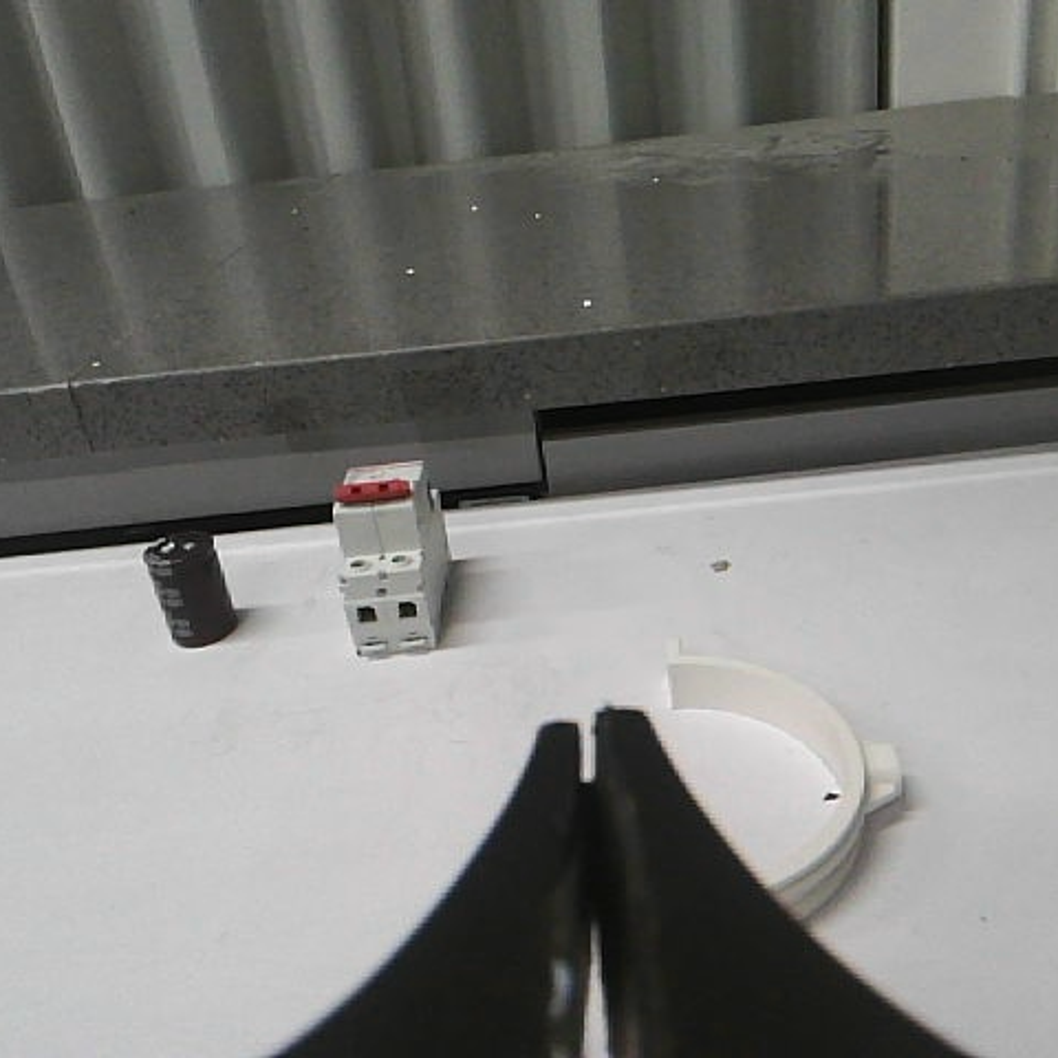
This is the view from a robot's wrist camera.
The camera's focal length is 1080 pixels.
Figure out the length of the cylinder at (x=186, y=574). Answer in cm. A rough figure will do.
around 5 cm

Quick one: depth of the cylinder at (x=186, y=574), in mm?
around 486 mm

